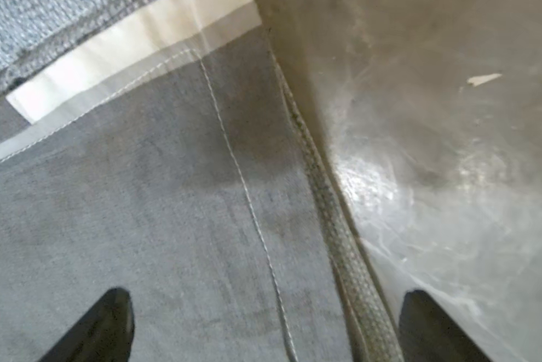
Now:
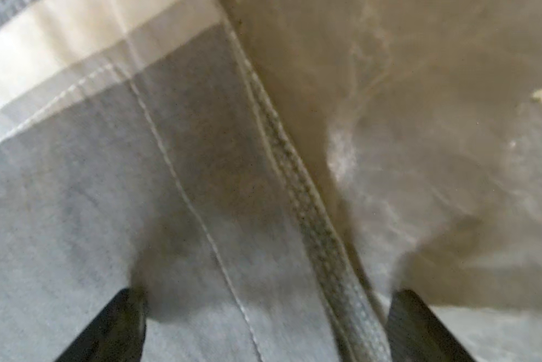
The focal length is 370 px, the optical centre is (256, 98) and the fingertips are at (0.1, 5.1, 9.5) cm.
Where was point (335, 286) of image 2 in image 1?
[331, 228]
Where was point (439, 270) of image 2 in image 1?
[410, 217]
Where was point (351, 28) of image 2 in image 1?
[347, 34]
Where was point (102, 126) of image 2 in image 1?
[176, 92]
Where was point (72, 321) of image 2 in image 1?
[122, 262]
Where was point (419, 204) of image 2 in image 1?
[394, 163]
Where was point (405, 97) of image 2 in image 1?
[383, 83]
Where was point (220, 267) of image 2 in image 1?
[248, 203]
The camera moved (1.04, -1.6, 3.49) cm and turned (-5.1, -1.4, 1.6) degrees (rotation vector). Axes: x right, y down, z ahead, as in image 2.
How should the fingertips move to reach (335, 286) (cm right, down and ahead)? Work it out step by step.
Same point in image 1: (331, 228)
Lens distortion: small
Without the rotation = (331, 228) rotated by (5.1, 1.4, -1.6) degrees = (341, 190)
Disparity in y = 190 - 286 = -96 px
Pixels from centre = 190 - 98 = 92 px
Depth = (focal length · move down - pixels from centre · move ahead) / disparity = (370 · (-1.6) - 92 · 3.49) / (-96) = (-592 - 321.08) / (-96) = -913.08 / (-96) = 9.5 cm
Right of the camera ≈ 2.0 cm
Down from the camera ≈ 4.5 cm
From the fingertips = (right, down, depth) - fingertips = (2.0, 4.5, 9.5) - (0.1, 5.1, 9.5) = (1.9, -0.6, 0.0) cm
Between the fingers? yes
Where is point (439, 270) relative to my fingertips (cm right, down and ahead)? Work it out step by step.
Same point in image 1: (410, 217)
Lens distortion: small
Without the rotation = (410, 217) rotated by (5.1, 1.4, -1.6) degrees = (420, 178)
Disparity in y = 178 - 270 = -92 px
Pixels from centre = 178 - 98 = 80 px
Depth = (focal length · move down - pixels from centre · move ahead) / disparity = (370 · (-1.6) - 80 · 3.49) / (-92) = (-592 - 279.2) / (-92) = -871.2 / (-92) = 9.5 cm
Right of the camera ≈ 4.7 cm
Down from the camera ≈ 4.1 cm
From the fingertips = (right, down, depth) - fingertips = (4.7, 4.1, 9.5) - (0.1, 5.1, 9.5) = (4.6, -1.0, 0.0) cm
Between the fingers? maybe
